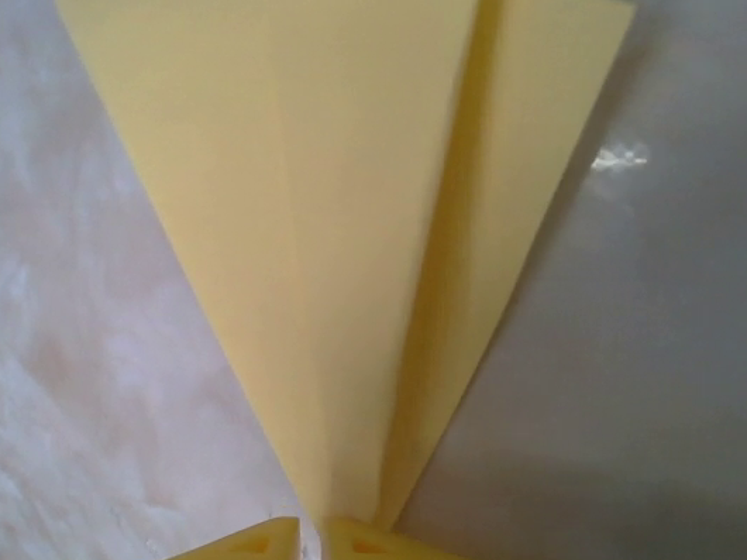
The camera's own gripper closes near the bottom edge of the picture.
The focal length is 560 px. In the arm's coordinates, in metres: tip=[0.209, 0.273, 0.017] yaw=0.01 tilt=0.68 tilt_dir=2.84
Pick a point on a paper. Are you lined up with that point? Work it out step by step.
Paper: at (282, 116)
Spot straight below the gripper: (336, 523)
Gap right in the image: about -0.008 m
Gap up in the image: about 0.068 m
Image right, in the arm's axes = (cos(yaw), sin(yaw)) = (cos(0.01), sin(0.01)) = (1.000, 0.010)
Image up, in the arm's axes = (-sin(yaw), cos(yaw)) = (-0.010, 1.000)
Move = gap right * image right + gap up * image up = -0.008 * (1.000, 0.010) + 0.068 * (-0.010, 1.000) = (-0.009, 0.068) m
New position = tip + move = (0.209, 0.273) + (-0.009, 0.068) = (0.200, 0.341) m
Length of the move = sqrt((-0.009)^2 + 0.068^2) = 0.069 m
Lined up (within 0.02 m)? 0.069 >= 0.02, so no
